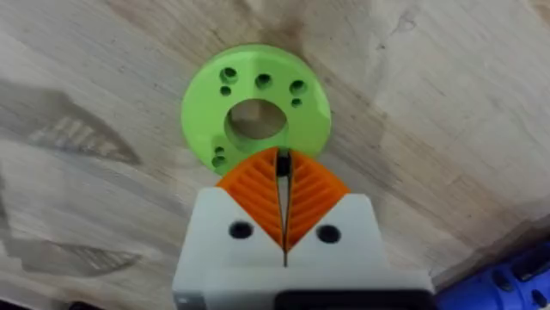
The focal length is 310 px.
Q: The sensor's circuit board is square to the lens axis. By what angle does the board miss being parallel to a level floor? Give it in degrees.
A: 33 deg
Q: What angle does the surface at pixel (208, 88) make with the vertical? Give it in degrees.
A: 87 deg
